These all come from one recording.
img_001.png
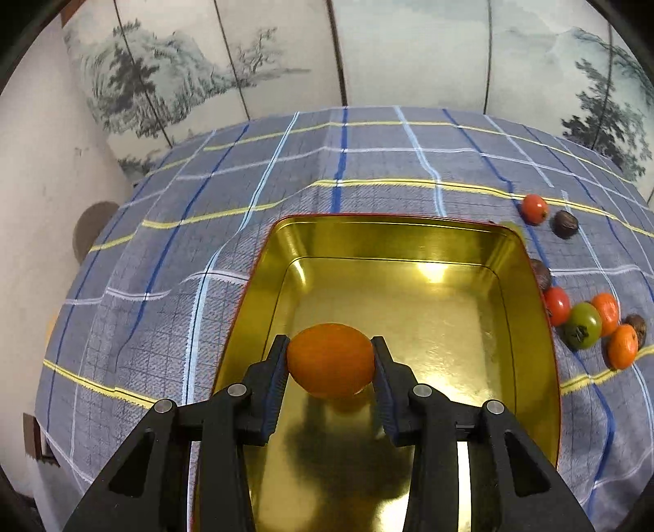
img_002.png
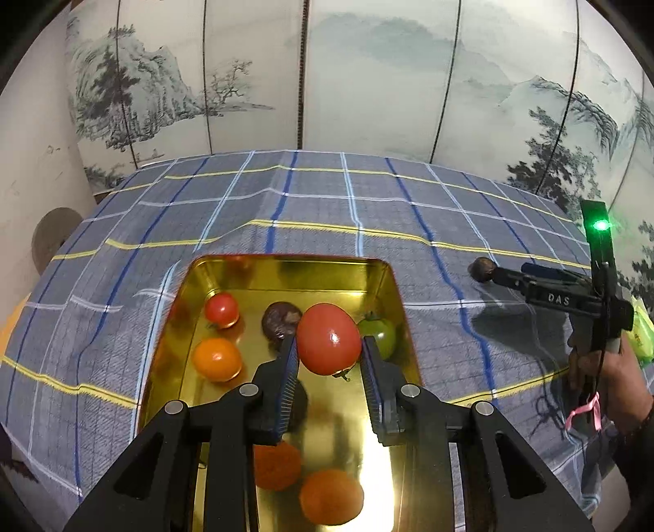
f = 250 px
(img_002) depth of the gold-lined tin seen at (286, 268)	21.8 cm
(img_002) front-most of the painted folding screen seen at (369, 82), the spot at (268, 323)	The spot at (268, 323)
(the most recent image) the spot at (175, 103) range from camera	77.6 cm
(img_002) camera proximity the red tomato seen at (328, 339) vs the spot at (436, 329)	The red tomato seen at (328, 339)
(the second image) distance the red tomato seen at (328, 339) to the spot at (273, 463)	9.3 cm
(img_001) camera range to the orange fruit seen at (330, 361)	9.4 cm
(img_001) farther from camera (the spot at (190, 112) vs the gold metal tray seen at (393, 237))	The spot at (190, 112)
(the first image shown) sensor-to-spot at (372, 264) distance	19.4 cm
